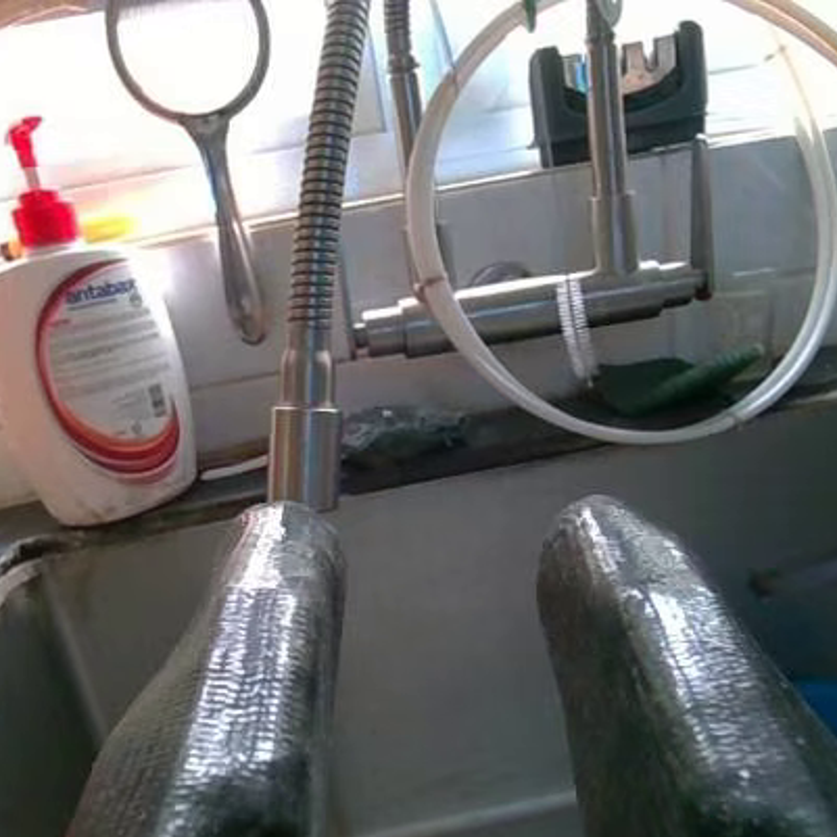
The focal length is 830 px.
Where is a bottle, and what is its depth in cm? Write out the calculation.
Position in the image: (76, 324)
Opposite edges: (21, 122), (124, 516)
Size in pixels = sqrt((124 - 21)**2 + (516 - 122)**2) = 407 px
Actual size ~ 19.3 cm
Depth = focal length * actual size / size in pixels = 830 * 19.3 / 407 = 39.4 cm
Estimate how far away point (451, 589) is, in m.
0.45
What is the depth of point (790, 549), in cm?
46.9
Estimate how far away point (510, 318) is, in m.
0.42
